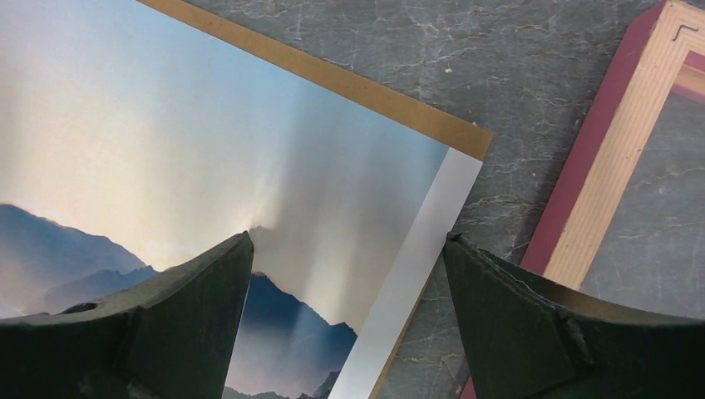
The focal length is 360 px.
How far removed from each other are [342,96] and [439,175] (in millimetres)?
55

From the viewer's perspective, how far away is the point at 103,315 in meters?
0.066

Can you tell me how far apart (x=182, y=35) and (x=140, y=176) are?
6.5cm

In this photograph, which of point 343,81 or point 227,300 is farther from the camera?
point 343,81

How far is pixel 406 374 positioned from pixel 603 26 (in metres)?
0.173

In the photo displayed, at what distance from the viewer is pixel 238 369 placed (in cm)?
15.9

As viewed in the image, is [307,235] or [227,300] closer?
[227,300]

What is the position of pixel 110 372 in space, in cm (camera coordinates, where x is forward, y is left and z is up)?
(6.3, 4.2, -3.0)

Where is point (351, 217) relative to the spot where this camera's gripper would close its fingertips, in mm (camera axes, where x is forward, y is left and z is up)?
(7, -2, 10)

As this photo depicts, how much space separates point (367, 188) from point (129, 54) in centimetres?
12.1

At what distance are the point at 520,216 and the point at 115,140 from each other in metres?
0.181

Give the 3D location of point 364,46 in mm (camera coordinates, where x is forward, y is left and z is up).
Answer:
(155, -6, 67)

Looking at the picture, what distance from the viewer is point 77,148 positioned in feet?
0.523

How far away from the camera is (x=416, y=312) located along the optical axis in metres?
0.158

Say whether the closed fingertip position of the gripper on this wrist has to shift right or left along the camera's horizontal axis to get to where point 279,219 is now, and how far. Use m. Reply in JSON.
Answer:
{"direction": "left", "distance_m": 0.029}

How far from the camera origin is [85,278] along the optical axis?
0.160 metres

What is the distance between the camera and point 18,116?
6.29 inches

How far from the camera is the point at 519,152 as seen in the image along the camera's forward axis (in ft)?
0.508

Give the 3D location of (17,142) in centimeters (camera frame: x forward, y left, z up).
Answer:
(16.0, 14.9, 2.6)

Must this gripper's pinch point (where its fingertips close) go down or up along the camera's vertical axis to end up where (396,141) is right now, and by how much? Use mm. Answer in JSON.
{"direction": "up", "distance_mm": 42}

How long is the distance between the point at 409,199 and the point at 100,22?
15.7cm

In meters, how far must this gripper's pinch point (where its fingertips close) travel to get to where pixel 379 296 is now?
0.029

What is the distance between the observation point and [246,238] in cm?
14.1

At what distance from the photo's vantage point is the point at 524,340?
81mm
